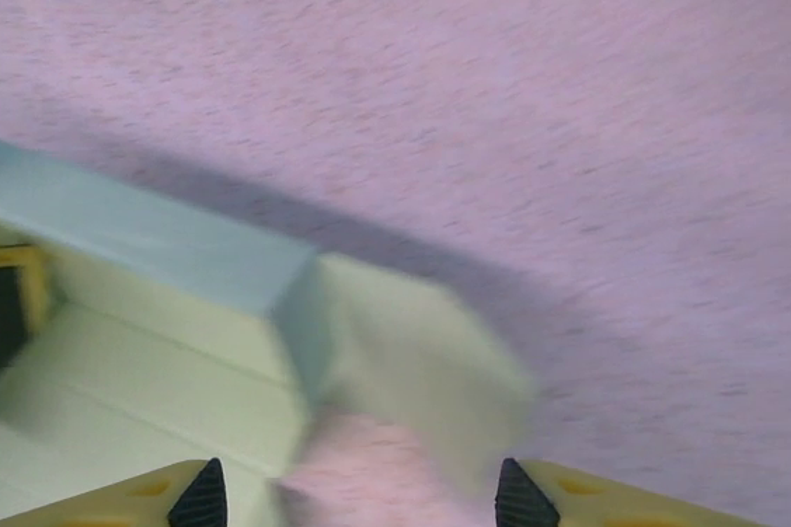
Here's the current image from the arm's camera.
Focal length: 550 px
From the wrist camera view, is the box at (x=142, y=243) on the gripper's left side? Yes
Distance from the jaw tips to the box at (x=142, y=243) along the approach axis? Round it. 0.10 m
